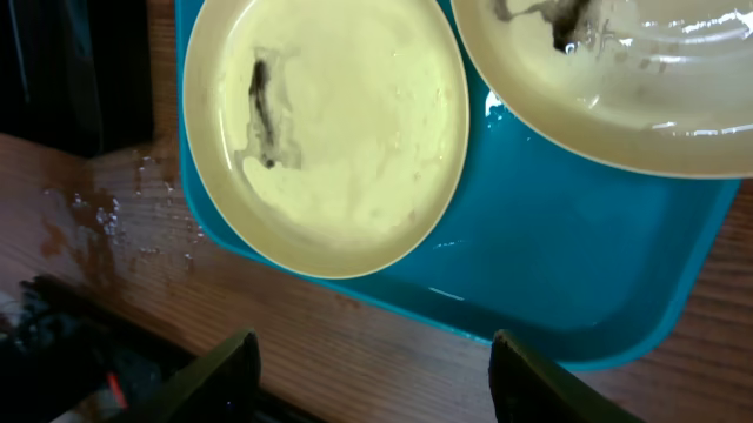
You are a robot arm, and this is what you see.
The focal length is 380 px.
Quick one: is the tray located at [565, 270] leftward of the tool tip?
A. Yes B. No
B.
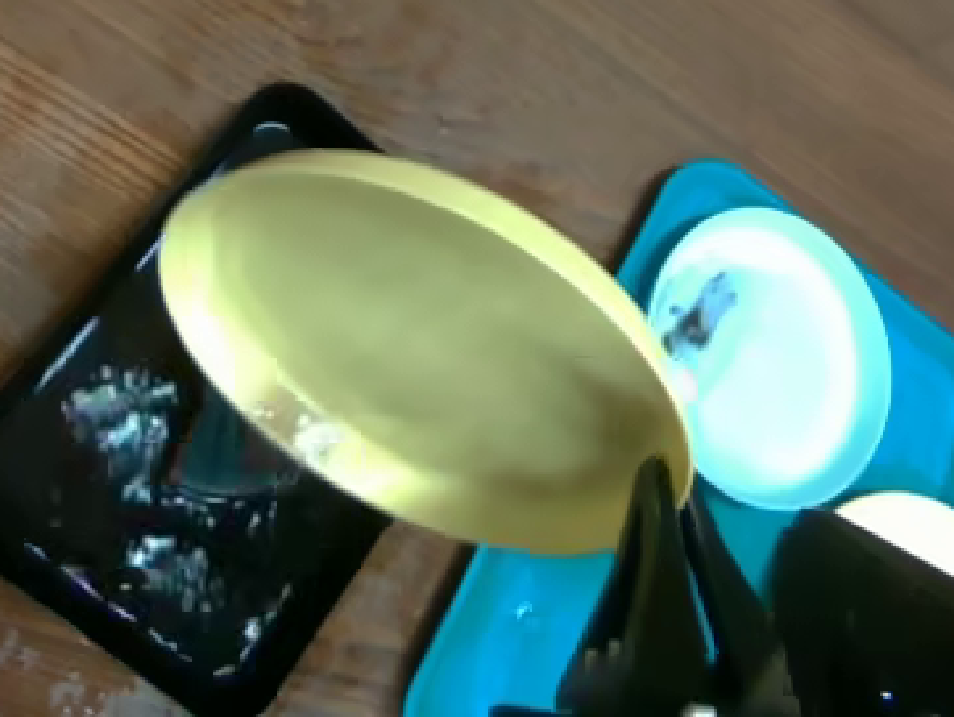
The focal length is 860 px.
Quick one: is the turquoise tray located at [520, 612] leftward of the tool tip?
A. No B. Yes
A.
